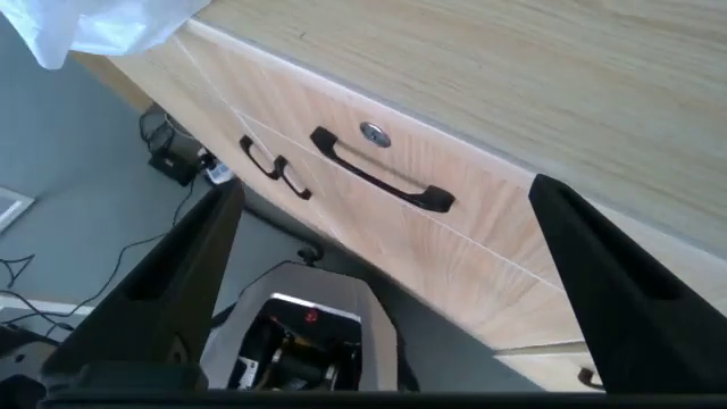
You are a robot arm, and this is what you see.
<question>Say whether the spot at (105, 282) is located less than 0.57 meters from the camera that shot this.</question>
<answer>no</answer>
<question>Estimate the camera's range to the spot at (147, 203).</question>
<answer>1.31 meters</answer>
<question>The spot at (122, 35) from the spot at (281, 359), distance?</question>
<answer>0.86 meters</answer>
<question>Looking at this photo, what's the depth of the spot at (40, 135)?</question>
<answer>1.50 meters</answer>
